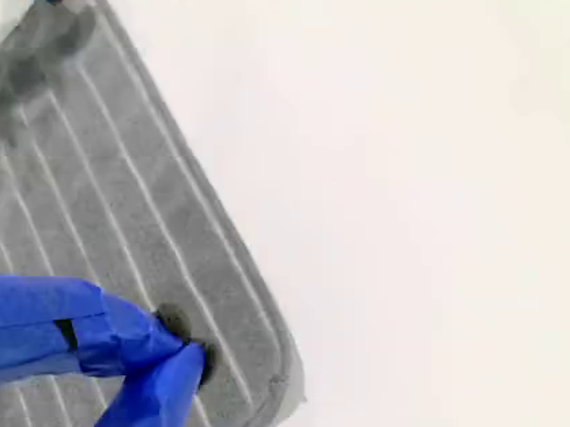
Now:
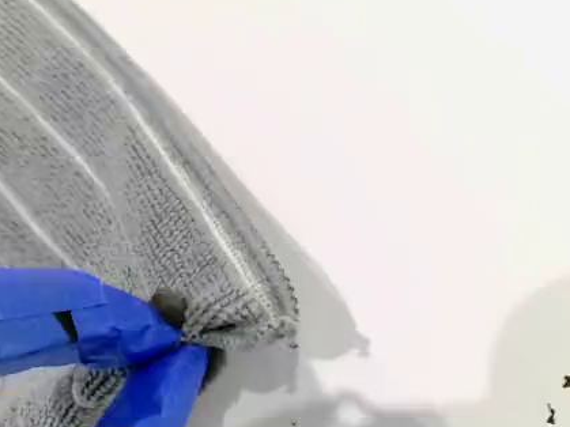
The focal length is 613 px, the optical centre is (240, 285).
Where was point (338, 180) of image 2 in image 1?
[345, 317]
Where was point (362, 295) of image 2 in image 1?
[342, 390]
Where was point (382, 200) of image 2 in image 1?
[368, 335]
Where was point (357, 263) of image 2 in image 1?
[344, 369]
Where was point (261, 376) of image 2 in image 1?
out of view
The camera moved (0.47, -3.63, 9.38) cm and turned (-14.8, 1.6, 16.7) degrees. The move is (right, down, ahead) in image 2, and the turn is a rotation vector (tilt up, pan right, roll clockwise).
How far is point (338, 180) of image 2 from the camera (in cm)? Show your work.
Same point in image 1: (345, 317)
Lens distortion: small
Corrected for the turn = (345, 317) rotated by (14.8, -1.6, -16.7) degrees = (312, 129)
Parallax in y = 129 − 180 = -51 px
Pixels from centre = 129 − 285 = -156 px
Depth = (focal length × move down − pixels from centre × move ahead) / parallax = (613 × (-3.63) − (-156) × 9.38) / (-51) = (-2225.19 − (-1463.28)) / (-51) = -761.91 / (-51) = 14.9 cm
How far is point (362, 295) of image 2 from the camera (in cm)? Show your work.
Same point in image 1: (342, 390)
Lens distortion: small
Corrected for the turn = (342, 390) rotated by (14.8, -1.6, -16.7) degrees = (327, 202)
Parallax in y = 202 − 295 = -93 px
Pixels from centre = 202 − 285 = -83 px
Depth = (focal length × move down − pixels from centre × move ahead) / parallax = (613 × (-3.63) − (-83) × 9.38) / (-93) = (-2225.19 − (-778.54)) / (-93) = -1446.65 / (-93) = 15.6 cm
